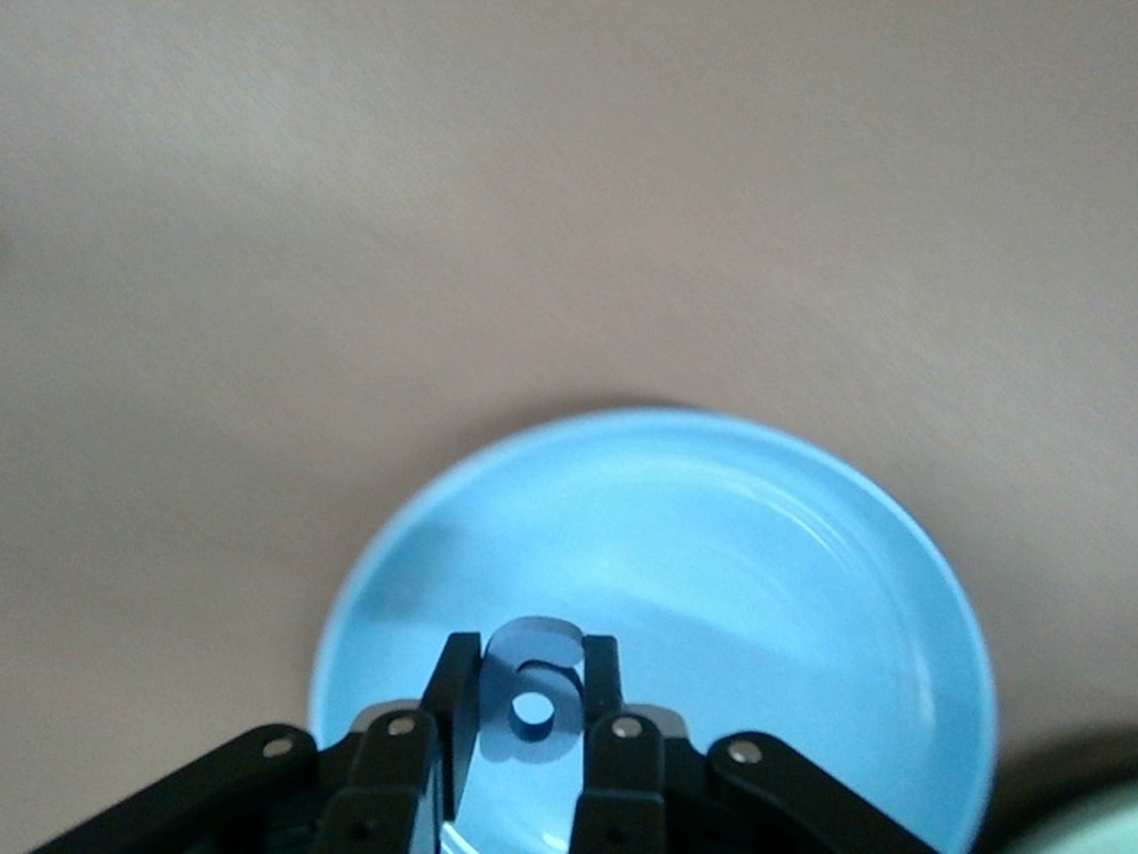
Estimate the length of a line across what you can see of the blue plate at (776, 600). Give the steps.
True span ≈ 17.9 cm
Edge pixels: (365, 553), (987, 660)
Span in the image = sqrt((987 - 365)^2 + (660 - 553)^2) = 631 px
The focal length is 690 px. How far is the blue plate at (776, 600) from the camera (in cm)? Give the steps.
Depth = focal length * true span / span in the image = 690 * 17.9 / 631 = 19.6 cm
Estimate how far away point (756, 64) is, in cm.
18.9
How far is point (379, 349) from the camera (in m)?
0.20
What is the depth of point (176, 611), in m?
0.22
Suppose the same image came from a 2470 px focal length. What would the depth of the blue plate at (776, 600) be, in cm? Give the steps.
Depth = focal length * true span / span in the image = 2470 * 17.9 / 631 = 70.1 cm
